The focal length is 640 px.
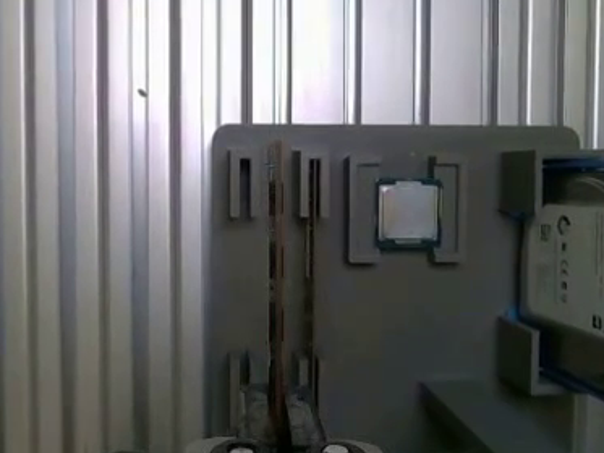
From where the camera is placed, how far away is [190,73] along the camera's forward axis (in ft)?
1.135

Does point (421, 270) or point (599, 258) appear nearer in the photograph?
point (599, 258)

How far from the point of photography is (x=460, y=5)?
0.366 metres

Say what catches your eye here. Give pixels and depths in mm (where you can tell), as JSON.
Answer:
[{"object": "ram", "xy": [274, 280]}, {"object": "grey fixture tray", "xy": [357, 329], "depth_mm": 361}, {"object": "processor chip", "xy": [405, 211], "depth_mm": 349}]

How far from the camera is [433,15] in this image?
0.364m

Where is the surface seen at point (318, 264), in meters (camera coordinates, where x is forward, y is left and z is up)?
(0.354, -0.008, -0.021)

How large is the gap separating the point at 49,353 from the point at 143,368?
5.3cm

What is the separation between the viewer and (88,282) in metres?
0.346

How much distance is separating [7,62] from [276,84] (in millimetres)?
148

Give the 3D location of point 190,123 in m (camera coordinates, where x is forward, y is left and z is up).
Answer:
(0.348, 0.062, 0.057)

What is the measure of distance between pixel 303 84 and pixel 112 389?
201 mm

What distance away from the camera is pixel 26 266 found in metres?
0.340

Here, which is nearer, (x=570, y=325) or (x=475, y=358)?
(x=570, y=325)

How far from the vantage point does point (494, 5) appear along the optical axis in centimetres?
37.0

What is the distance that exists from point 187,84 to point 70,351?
16.2 centimetres

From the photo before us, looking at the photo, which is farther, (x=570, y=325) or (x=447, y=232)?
(x=447, y=232)

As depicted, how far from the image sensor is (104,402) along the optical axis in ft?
1.153

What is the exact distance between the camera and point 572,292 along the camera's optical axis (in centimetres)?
32.1
